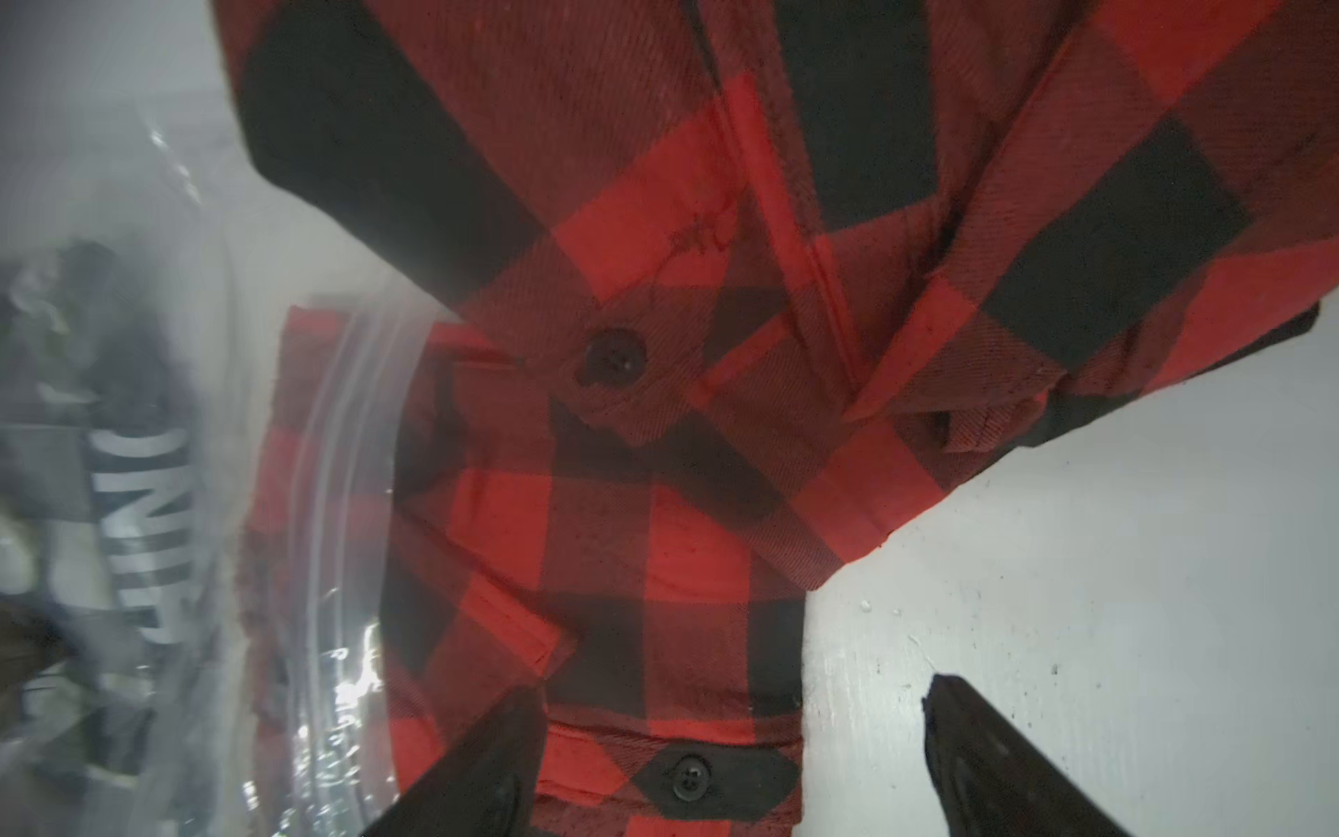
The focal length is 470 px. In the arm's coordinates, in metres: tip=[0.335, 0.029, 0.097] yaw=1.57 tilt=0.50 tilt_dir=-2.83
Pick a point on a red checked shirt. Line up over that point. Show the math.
Red checked shirt: at (820, 248)
Going straight down, the gripper lands at: (725, 587)
Offset right in the image ≈ 0.024 m
Offset up in the image ≈ 0.088 m
Image right, in the arm's axes = (cos(yaw), sin(yaw)) = (cos(1.57), sin(1.57)) = (0.001, 1.000)
Image up, in the arm's axes = (-sin(yaw), cos(yaw)) = (-1.000, 0.001)
Move = offset right × image right + offset up × image up = 0.024 × (0.001, 1.000) + 0.088 × (-1.000, 0.001) = (-0.088, 0.024) m
Goal = tip + move = (0.335, 0.029) + (-0.088, 0.024) = (0.247, 0.053) m
Distance to move = √((-0.088)² + 0.024²) = 0.091 m
Lined up before the move (within 0.02 m)? 0.091 ≥ 0.02, so no
